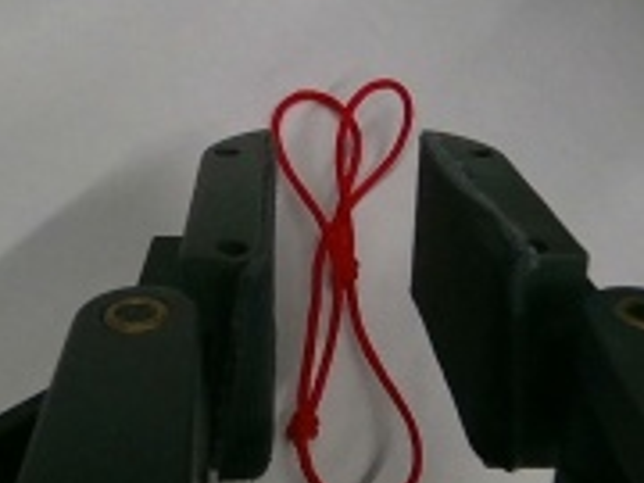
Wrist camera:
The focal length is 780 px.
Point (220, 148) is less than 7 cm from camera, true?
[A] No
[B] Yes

A

